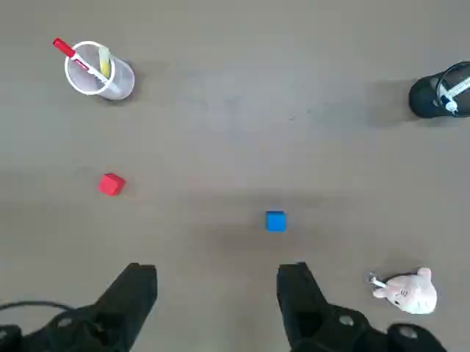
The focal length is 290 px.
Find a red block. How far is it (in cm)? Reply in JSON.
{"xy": [111, 183], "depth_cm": 57.9}
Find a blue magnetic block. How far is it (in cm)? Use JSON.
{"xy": [275, 218], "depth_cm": 57.9}
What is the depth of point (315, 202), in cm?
60.2
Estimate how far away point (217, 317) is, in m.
0.647
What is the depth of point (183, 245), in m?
0.627
